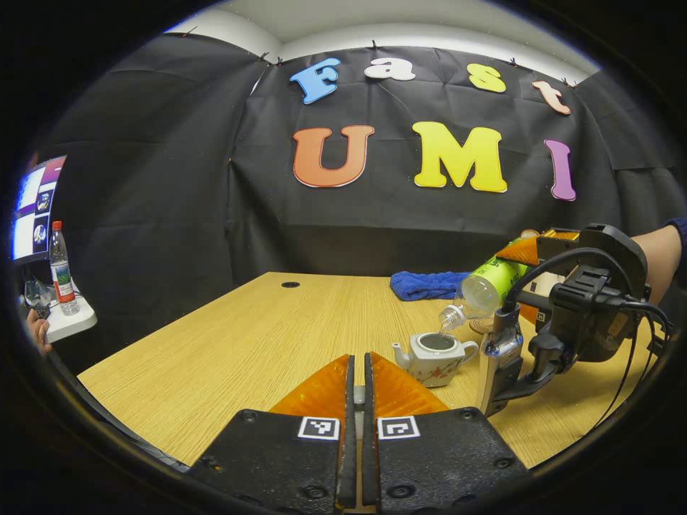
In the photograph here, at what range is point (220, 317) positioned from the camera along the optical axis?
38.0cm

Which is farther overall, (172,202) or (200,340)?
(172,202)

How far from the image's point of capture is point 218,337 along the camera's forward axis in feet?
0.996

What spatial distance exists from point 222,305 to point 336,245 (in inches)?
16.75

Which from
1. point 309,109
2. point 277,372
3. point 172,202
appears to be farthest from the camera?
point 309,109

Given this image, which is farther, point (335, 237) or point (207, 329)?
point (335, 237)

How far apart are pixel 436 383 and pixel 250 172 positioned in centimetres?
89.2

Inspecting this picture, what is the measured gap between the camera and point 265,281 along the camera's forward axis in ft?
2.166

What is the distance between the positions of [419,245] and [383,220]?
0.488 ft

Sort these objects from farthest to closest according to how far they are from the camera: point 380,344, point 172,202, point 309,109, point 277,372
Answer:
point 309,109 > point 172,202 > point 380,344 > point 277,372

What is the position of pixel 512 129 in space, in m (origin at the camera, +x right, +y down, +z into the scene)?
(0.626, -0.563, 0.556)

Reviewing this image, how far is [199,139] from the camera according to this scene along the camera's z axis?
59.7cm

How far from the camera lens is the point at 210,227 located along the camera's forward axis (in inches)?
28.27

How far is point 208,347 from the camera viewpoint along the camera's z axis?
0.888ft

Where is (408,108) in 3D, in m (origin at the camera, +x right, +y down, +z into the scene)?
(0.237, -0.648, 0.669)

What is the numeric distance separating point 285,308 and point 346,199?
1.514 feet

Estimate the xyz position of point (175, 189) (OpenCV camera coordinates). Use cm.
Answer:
(-55.0, -25.5, 56.7)

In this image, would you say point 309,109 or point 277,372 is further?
point 309,109

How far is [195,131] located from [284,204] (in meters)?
0.493

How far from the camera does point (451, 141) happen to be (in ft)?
2.101

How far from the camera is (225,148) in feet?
2.344

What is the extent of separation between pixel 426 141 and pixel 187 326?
2.915 ft

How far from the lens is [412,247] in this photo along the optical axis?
707 millimetres
